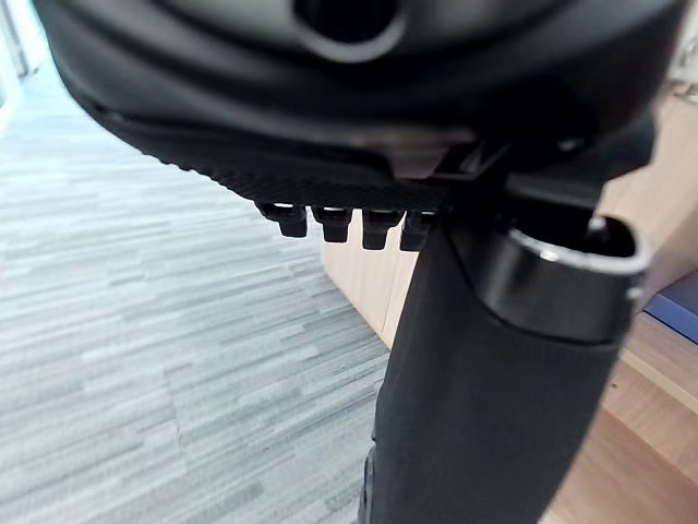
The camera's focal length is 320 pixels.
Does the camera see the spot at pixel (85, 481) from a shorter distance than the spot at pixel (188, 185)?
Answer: yes
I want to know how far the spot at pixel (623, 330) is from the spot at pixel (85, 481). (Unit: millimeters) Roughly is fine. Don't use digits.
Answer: nine hundred sixty-three millimetres
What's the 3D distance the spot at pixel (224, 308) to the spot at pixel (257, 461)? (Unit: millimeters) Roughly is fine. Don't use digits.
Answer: five hundred twenty-nine millimetres
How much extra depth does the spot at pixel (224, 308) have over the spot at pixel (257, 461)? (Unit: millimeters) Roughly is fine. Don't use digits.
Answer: three hundred sixty-one millimetres
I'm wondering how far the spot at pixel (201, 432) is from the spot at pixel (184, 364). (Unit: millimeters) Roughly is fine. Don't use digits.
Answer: two hundred twenty-two millimetres
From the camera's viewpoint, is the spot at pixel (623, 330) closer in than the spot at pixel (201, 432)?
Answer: yes
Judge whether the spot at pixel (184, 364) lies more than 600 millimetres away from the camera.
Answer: yes
